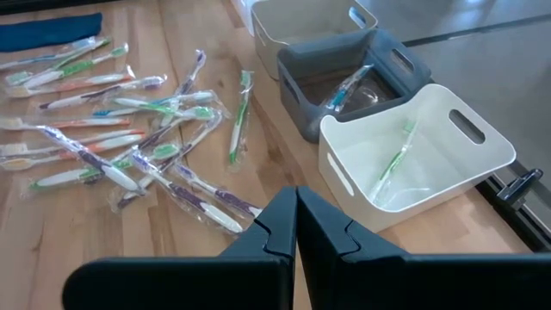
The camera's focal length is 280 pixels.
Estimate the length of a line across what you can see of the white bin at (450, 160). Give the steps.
True size ≈ 20.5 cm
Edges: (328, 185), (478, 116)
Size in pixels = sqrt((478 - 328)^2 + (185 - 116)^2) = 165 px
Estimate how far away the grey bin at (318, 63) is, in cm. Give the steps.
True size ≈ 20.8 cm
Edges: (282, 103), (405, 47)
Size in pixels = sqrt((405 - 282)^2 + (103 - 47)^2) = 135 px
Distance from the camera = focal length * true size / size in pixels = 280 * 20.8 / 135 = 43.1 cm
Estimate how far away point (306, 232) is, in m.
0.087
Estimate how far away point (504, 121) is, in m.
1.567
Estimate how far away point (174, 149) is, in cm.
38.6
